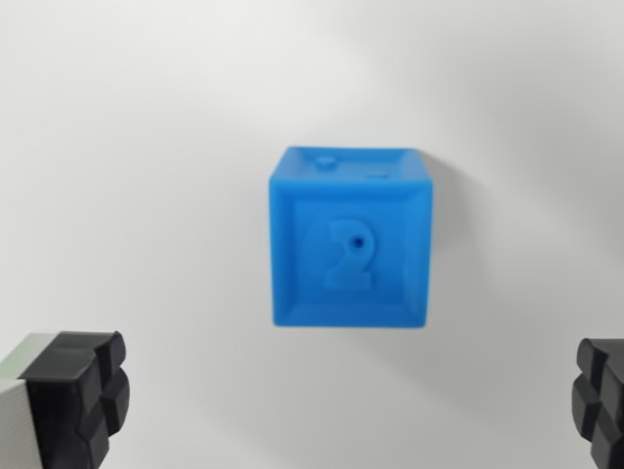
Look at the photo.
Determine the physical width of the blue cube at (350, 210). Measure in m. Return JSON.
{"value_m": 0.054}
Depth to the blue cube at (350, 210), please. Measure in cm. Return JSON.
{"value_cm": 19.1}
